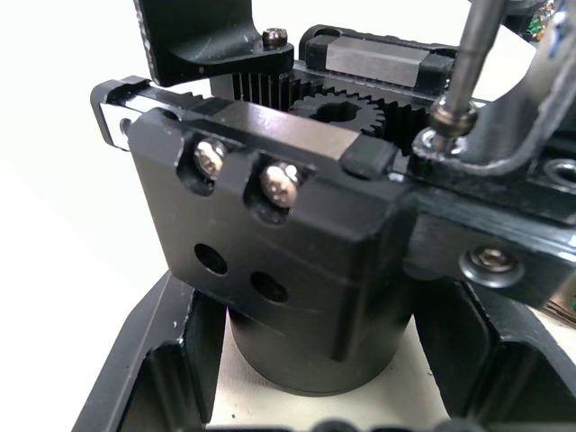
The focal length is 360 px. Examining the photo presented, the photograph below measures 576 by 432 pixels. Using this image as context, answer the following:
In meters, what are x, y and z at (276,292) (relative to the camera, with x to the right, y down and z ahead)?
(-0.002, 0.011, 0.052)

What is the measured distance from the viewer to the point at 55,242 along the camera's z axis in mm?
119

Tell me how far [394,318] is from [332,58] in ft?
0.168

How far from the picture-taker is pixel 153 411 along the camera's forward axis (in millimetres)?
57

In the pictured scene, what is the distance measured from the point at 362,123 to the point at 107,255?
95 millimetres

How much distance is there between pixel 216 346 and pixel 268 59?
0.190 feet

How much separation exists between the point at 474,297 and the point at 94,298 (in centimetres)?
9.8

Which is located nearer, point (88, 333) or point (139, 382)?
point (139, 382)

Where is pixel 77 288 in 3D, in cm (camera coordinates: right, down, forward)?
(-6.2, 2.2, 10.6)

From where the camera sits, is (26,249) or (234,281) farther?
(26,249)

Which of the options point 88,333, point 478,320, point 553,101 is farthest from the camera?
point 88,333

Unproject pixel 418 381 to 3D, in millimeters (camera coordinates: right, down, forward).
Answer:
(32, 41, 89)

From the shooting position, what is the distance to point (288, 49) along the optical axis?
72 mm

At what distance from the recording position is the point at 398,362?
92 mm

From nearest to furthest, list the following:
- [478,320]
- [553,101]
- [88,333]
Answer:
1. [553,101]
2. [478,320]
3. [88,333]

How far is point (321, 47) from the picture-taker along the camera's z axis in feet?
0.237

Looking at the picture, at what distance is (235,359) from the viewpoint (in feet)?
0.304

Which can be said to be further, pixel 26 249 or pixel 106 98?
pixel 26 249

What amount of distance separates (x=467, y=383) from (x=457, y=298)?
15mm

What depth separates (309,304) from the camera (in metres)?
0.049

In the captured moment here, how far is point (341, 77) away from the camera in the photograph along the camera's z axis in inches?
2.86

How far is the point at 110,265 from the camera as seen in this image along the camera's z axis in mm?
112

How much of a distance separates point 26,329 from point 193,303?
0.066 metres
